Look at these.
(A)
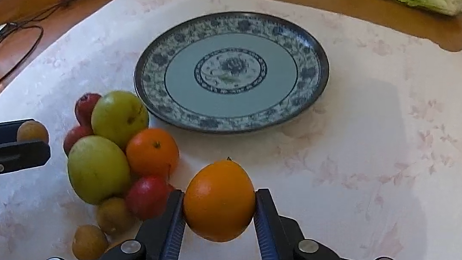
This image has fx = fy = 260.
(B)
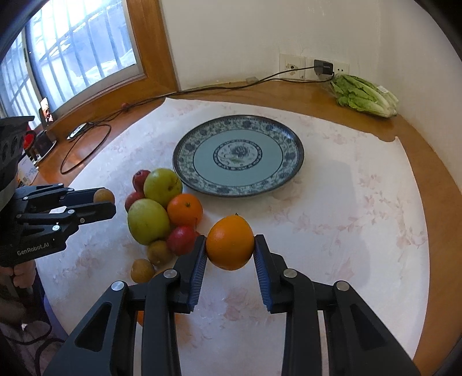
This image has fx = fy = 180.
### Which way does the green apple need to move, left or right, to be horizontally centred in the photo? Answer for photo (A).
Right.

